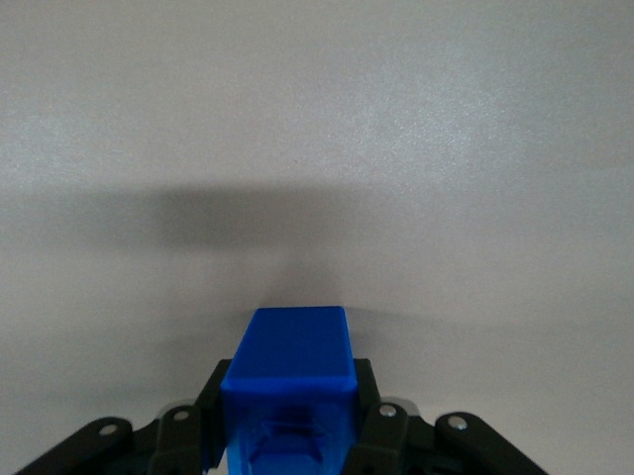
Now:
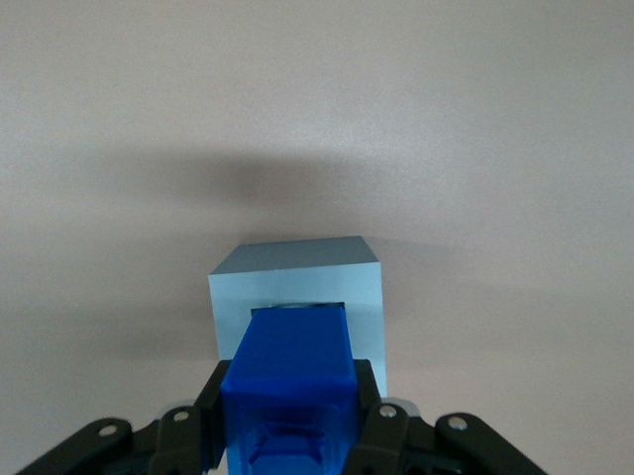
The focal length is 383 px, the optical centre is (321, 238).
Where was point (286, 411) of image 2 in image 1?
moved
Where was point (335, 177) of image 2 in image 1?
out of view
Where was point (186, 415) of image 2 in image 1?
on the gripper
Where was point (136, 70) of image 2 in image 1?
out of view
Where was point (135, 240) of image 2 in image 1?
out of view
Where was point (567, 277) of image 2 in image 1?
out of view
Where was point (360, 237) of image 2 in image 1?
out of view
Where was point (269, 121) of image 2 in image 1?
out of view
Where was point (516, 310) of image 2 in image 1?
out of view
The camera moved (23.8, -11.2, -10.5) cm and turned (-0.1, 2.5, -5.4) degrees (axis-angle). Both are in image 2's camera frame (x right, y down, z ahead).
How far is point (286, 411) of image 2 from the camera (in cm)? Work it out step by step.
In image 1: it moved, so can't triangulate
Depth by eye ≈ 12.3 cm
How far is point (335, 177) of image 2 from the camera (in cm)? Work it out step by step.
In image 1: out of view, so can't triangulate
Depth by eye ≈ 26.8 cm
